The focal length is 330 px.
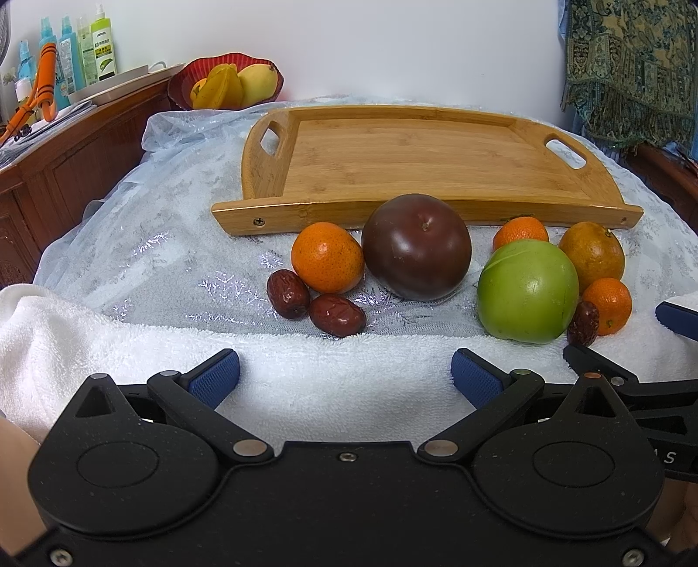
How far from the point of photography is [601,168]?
10.03 inches

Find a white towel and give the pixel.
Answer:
[305, 375]

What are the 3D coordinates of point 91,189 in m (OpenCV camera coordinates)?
(-0.338, -0.112, 0.320)

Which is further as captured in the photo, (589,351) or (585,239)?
(585,239)

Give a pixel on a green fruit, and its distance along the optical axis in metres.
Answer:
(528,290), 0.138 metres

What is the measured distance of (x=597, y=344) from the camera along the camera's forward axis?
0.149 metres

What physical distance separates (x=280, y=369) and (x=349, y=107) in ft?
1.182

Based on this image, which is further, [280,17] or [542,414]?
[280,17]

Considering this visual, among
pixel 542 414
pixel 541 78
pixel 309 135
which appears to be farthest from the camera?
pixel 541 78

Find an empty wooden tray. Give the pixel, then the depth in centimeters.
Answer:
[405, 152], 31.0 centimeters

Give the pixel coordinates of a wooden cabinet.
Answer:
(65, 174)

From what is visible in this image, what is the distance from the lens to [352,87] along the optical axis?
657 millimetres

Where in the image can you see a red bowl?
(207, 67)

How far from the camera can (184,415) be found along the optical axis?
0.069m

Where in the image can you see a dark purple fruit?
(416,246)

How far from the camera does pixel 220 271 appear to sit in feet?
0.659

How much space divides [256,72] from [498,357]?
0.549 m

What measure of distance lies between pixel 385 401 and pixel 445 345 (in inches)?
1.64

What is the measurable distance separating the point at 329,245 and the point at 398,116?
0.313 metres

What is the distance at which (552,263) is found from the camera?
0.455 ft

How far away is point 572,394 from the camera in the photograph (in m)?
0.071

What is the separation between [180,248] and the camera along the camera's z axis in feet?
0.725

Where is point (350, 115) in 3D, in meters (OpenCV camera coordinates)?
(0.003, -0.210, 0.396)
